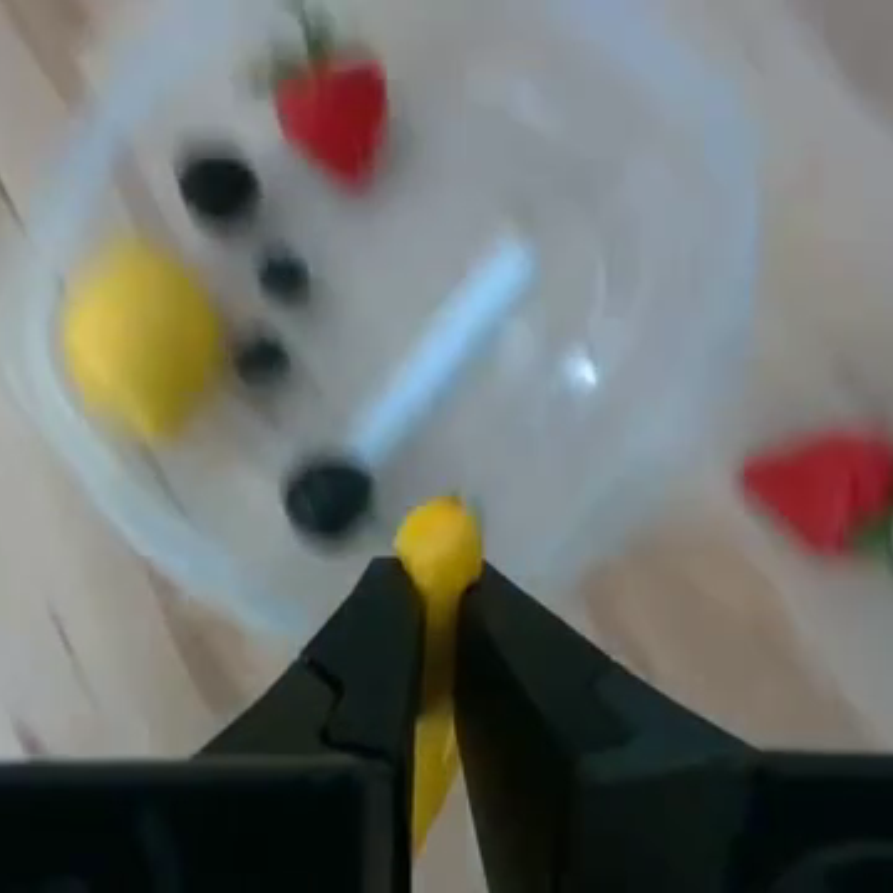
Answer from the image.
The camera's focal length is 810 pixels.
Question: Suppose a toy car drives from the yellow lemon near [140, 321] straight to the photo's left side. Does it have to cross the middle of the photo?
Answer: no

Question: If the gripper is at the image centre, which way, left or right, must it move in the image to reach the yellow lemon?
Answer: left

Question: Suppose the robot's fingers can barely span the dark round berry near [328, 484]. Would they span the yellow lemon?
Answer: no

Question: Which one would leave more free room on a small plate if set down on it, the dark round berry or the yellow lemon?
Answer: the dark round berry

